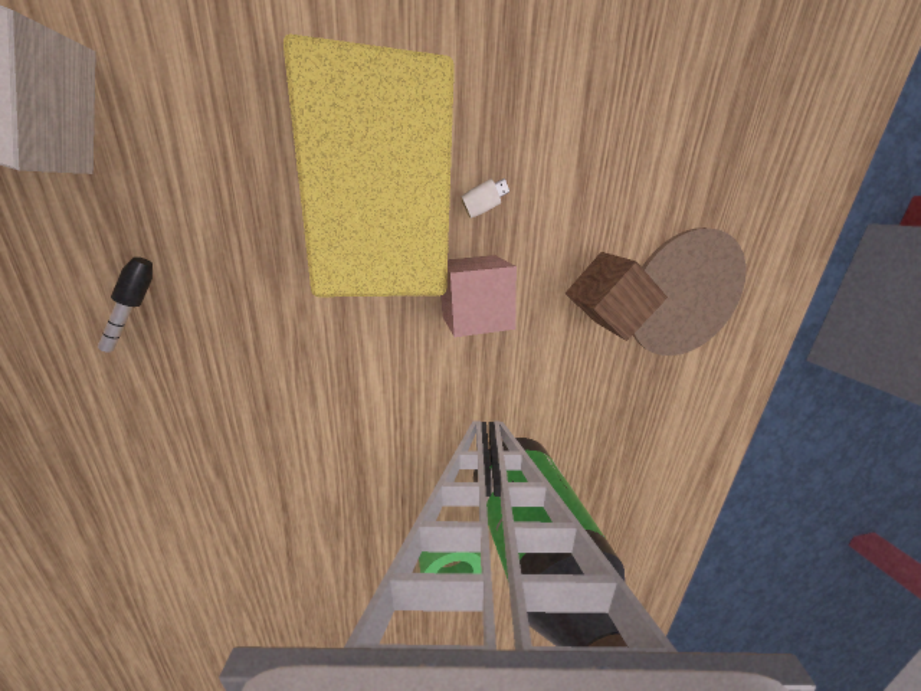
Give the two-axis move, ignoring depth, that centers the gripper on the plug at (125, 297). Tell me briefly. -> 0.171m to the left and 0.048m up, then it's aligned.
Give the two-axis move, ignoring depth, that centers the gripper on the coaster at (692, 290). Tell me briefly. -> 0.149m to the right and 0.026m up, then it's aligned.
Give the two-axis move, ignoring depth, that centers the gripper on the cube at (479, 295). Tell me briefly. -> 0.003m to the left and 0.044m up, then it's aligned.
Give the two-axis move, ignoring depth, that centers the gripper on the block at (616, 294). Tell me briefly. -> 0.076m to the right and 0.039m up, then it's aligned.
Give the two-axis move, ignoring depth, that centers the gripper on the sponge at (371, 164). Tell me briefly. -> 0.051m to the left and 0.104m up, then it's aligned.
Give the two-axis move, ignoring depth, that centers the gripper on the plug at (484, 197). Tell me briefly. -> 0.000m to the left and 0.089m up, then it's aligned.
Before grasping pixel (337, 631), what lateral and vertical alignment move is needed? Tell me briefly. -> 0.120m to the left and 0.259m down, then it's aligned.
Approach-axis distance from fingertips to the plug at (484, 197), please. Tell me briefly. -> Approximately 0.082m.
